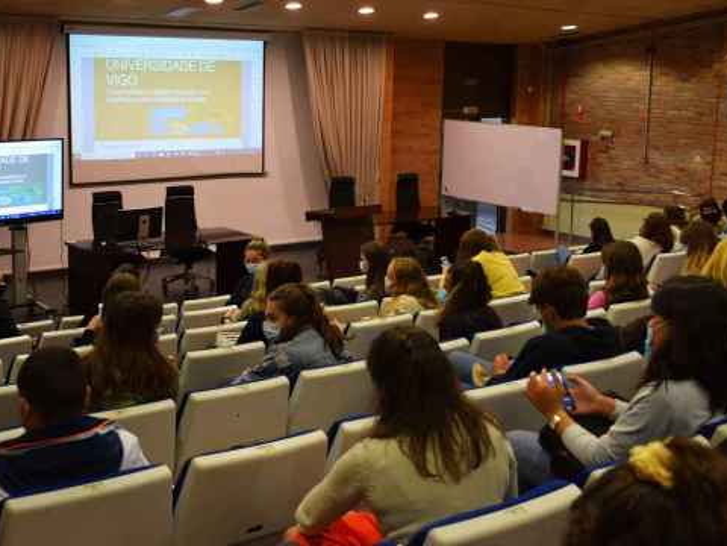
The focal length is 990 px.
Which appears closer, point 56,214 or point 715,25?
point 56,214

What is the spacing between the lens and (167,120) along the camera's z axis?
12056mm

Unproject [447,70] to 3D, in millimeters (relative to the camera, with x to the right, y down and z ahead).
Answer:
(1200, -2886, 14069)

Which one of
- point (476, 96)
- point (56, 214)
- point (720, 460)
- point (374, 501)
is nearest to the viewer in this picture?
point (720, 460)

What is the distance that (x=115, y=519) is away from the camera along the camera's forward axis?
270 centimetres

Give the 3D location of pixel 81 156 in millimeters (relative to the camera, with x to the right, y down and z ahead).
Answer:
(-3247, -1333, 11483)

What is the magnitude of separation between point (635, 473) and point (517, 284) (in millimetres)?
5063

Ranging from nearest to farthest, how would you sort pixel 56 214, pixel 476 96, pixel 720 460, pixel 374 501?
1. pixel 720 460
2. pixel 374 501
3. pixel 56 214
4. pixel 476 96

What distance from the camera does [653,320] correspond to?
122 inches

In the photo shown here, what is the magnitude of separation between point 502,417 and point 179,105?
30.7ft

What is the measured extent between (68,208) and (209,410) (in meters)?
8.30

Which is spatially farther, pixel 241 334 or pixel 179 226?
pixel 179 226

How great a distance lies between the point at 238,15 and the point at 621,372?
8.28 meters

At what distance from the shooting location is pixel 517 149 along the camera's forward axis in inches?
488

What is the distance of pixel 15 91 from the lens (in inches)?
417

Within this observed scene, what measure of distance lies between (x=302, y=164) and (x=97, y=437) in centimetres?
1065

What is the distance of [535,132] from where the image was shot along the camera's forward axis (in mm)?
12022

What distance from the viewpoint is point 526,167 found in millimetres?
12259

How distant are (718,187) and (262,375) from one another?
32.1 ft

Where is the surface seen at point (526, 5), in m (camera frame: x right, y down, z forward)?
(1.78, -2.92, 10.74)

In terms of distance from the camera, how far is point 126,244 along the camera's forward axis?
9764mm

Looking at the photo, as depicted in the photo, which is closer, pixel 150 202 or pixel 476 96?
pixel 150 202

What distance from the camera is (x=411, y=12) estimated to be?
11.1 metres
